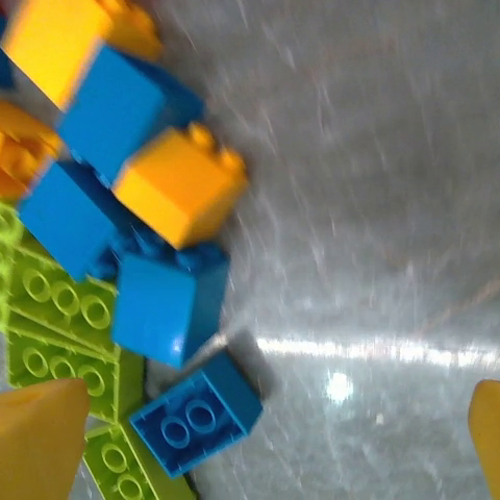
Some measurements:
In the image, the sideways direction toward the orange brick at <179, 184> for the gripper is left.
To line up with the upside-down blue brick at <197, 411>, the gripper should sidestep left.
Considering only the image's vertical axis, the way the upside-down blue brick at <197, 411> lies from the orange brick at <179, 184> is down.
